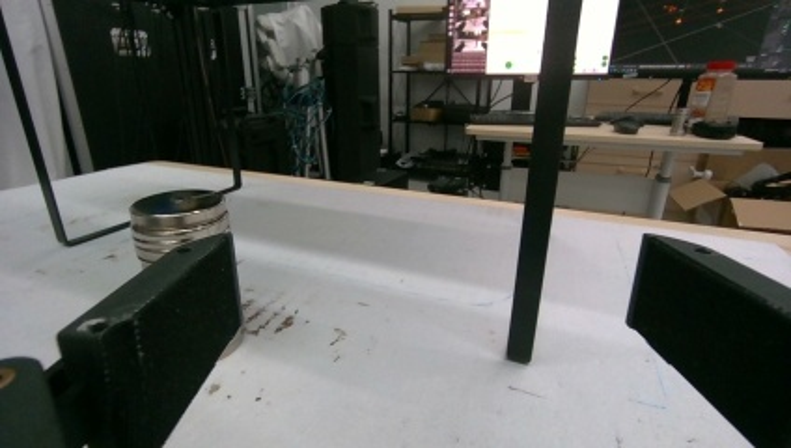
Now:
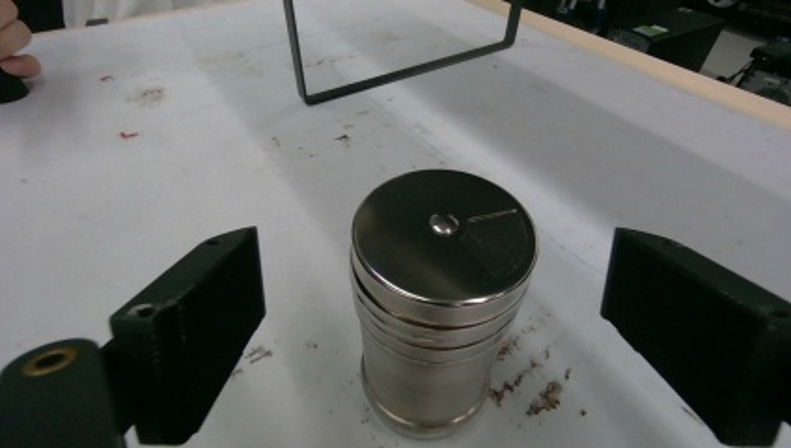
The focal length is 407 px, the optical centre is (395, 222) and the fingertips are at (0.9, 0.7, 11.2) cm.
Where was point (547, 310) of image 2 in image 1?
[281, 292]
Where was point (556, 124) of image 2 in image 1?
[277, 217]
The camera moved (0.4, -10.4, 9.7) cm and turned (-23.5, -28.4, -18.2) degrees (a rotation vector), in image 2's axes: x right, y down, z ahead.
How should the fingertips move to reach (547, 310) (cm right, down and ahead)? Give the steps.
In image 1: (281, 292)
Lens distortion: small
Corrected for the turn = (281, 292) rotated by (23.5, 28.4, 18.2) degrees = (498, 115)
Shift in y = 115 - 310 = -195 px
Pixels from centre = 115 - 222 = -107 px
Depth = (focal length * move down - pixels from centre * move ahead) / shift = (407 * (-10.4) - (-107) * 9.7) / (-195) = (-4232.8 - (-1037.9)) / (-195) = -3194.9 / (-195) = 16.4 cm
Right of the camera = (x - centre x) * depth / focal length = (547 - 395) * 16.4 / 407 = 6.1 cm
Down from the camera = (y - centre y) * depth / focal length = (310 - 222) * 16.4 / 407 = 3.5 cm
From the fingertips = (right, down, depth) - fingertips = (6.1, 3.5, 16.4) - (0.9, 0.7, 11.2) = (5.2, 2.8, 5.2) cm
Would closing now pinch that exact spot? no
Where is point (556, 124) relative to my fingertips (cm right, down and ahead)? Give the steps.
In image 1: (277, 217)
Lens distortion: small
Corrected for the turn = (277, 217) rotated by (23.5, 28.4, 18.2) degrees = (519, 32)
Shift in y = 32 - 124 = -92 px
Pixels from centre = 32 - 222 = -190 px
Depth = (focal length * move down - pixels from centre * move ahead) / shift = (407 * (-10.4) - (-190) * 9.7) / (-92) = (-4232.8 - (-1843)) / (-92) = -2389.8 / (-92) = 26.0 cm
Right of the camera = (x - centre x) * depth / focal length = (556 - 395) * 26.0 / 407 = 10.3 cm
Down from the camera = (y - centre y) * depth / focal length = (124 - 222) * 26.0 / 407 = -6.3 cm
From the fingertips = (right, down, depth) - fingertips = (10.3, -6.3, 26.0) - (0.9, 0.7, 11.2) = (9.4, -7.0, 14.8) cm
Would closing now pinch that exact spot? no
